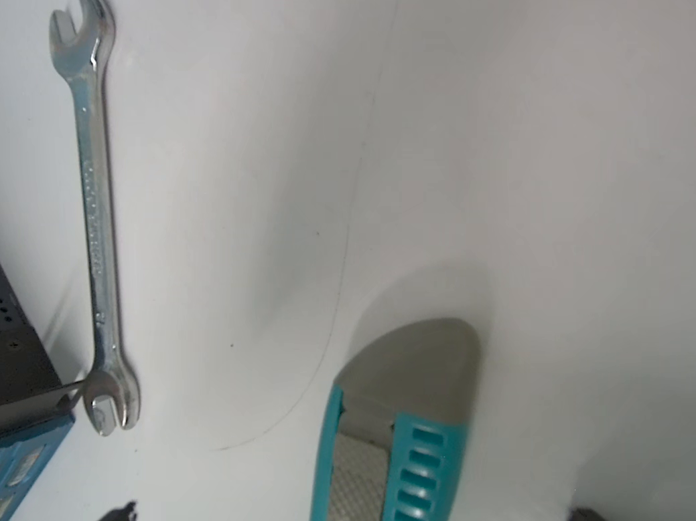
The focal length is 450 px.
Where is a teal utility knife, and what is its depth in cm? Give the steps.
Pixel: (392, 442)
Edge pixels: (313, 490), (448, 514)
Size in pixels = √((448 - 313)² + (514 - 490)²) = 137 px
Actual size ≈ 3.4 cm
Depth = focal length × actual size / size in pixels = 450 × 3.4 / 137 = 11.2 cm
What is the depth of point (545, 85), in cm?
9.3
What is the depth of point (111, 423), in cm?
17.5
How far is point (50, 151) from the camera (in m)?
0.18
